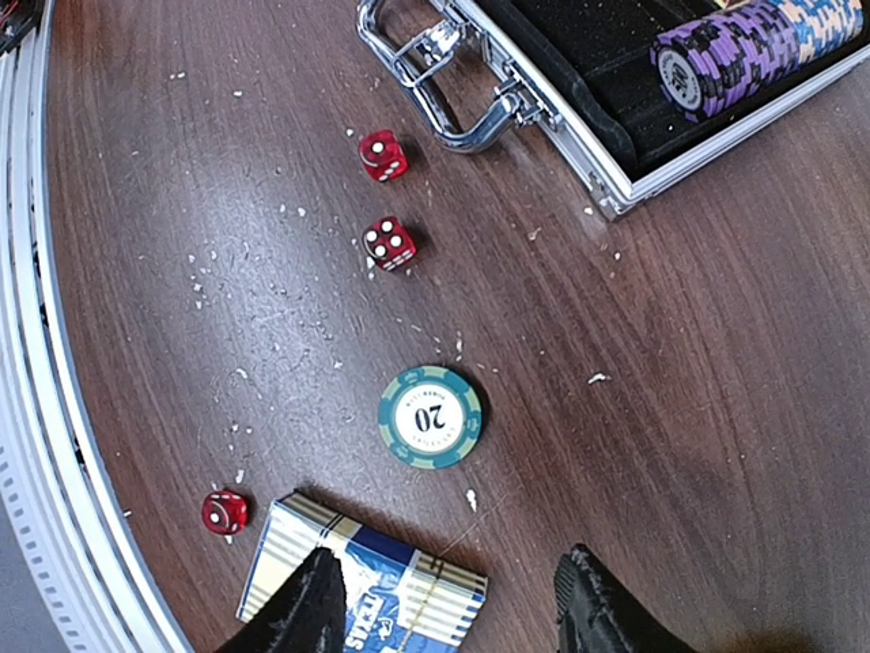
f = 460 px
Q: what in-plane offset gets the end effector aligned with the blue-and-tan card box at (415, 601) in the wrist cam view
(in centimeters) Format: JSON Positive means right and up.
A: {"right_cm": -1.2, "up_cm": -7.2}
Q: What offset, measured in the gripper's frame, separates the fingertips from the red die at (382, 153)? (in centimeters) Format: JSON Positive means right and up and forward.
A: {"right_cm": -2.6, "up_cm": 7.9, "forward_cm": 12.3}
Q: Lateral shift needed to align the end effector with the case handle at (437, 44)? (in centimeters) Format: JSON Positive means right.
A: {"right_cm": -0.4}
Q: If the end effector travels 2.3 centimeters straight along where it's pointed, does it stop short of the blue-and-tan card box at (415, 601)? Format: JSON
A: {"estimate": true}
